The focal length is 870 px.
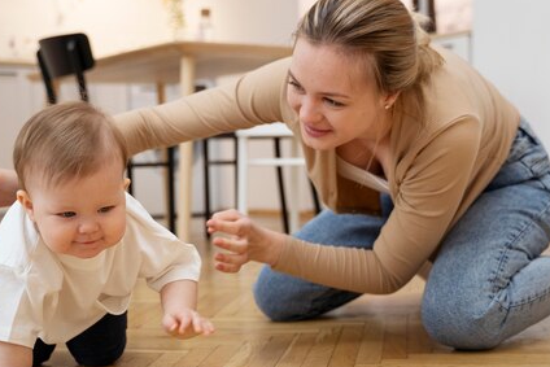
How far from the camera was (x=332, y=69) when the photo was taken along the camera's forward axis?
135 cm

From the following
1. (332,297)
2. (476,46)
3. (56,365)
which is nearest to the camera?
(56,365)

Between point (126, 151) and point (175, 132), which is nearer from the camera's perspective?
point (126, 151)

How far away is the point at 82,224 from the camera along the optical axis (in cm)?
119

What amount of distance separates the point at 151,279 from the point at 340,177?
48 centimetres

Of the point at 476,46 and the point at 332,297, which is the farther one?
the point at 476,46

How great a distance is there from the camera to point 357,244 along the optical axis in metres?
1.96

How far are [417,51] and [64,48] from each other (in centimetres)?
181

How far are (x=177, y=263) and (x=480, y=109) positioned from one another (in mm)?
637

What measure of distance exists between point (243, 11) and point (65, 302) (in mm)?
5138

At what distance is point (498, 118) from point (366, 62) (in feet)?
1.54

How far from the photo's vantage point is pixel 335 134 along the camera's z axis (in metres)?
1.42

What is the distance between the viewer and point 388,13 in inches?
54.7

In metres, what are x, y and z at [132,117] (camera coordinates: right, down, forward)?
(-0.27, -0.13, 1.65)

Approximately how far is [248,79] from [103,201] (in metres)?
0.58

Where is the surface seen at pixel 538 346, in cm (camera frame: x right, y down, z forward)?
(50, 31, 166)

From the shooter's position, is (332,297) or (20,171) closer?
(20,171)

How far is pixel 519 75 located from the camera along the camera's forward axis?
13.9 feet

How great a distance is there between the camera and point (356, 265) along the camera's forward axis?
1.67 meters

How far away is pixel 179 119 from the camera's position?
5.54 feet

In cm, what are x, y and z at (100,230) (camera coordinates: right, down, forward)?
(-25, 7, 121)

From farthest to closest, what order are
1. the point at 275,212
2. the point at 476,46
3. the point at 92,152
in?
the point at 275,212, the point at 476,46, the point at 92,152

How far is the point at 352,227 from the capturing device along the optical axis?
6.50 ft
